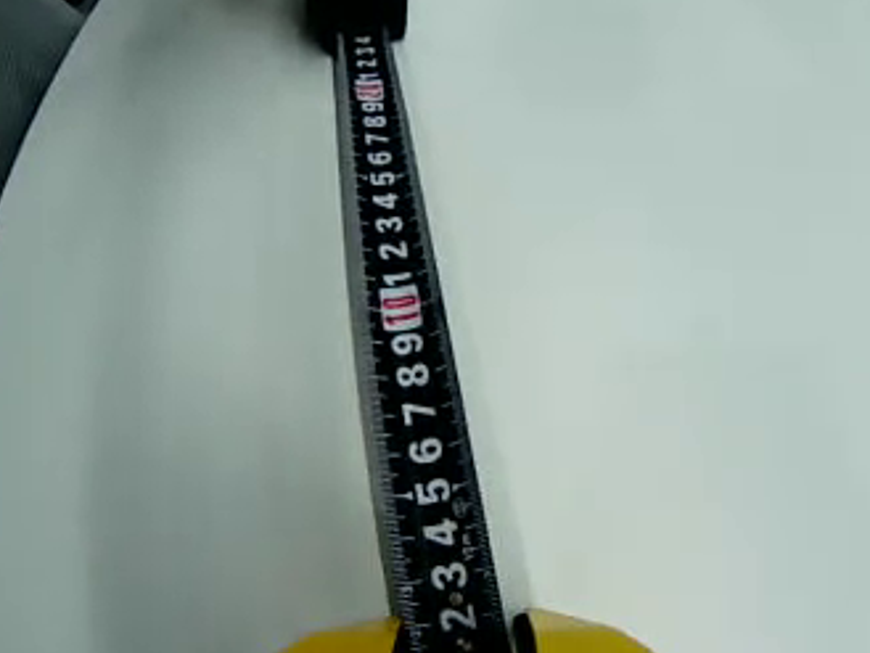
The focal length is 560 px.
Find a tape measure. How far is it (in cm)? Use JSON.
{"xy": [429, 506], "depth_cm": 13.1}
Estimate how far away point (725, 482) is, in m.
0.136
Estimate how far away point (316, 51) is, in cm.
22.6
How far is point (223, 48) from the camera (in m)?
0.238
